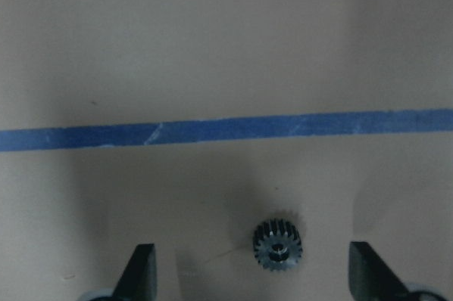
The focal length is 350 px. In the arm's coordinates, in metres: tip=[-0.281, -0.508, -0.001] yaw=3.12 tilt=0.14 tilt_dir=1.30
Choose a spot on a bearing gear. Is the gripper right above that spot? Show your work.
Bearing gear: at (277, 243)
Spot straight below the gripper: (250, 251)
Offset right in the image ≈ 0.012 m
Offset up in the image ≈ 0.004 m
Image right, in the arm's axes = (cos(yaw), sin(yaw)) = (cos(3.12), sin(3.12)) = (-1.000, 0.022)
Image up, in the arm's axes = (-sin(yaw), cos(yaw)) = (-0.022, -1.000)
Move = offset right · image right + offset up · image up = 0.012 · (-1.000, 0.022) + 0.004 · (-0.022, -1.000) = (-0.012, -0.004) m
Target = tip + move = (-0.281, -0.508) + (-0.012, -0.004) = (-0.293, -0.512) m
Distance to move = √((-0.012)² + (-0.004)²) = 0.013 m
Lined up (within 0.02 m)? 0.013 < 0.02, so yes
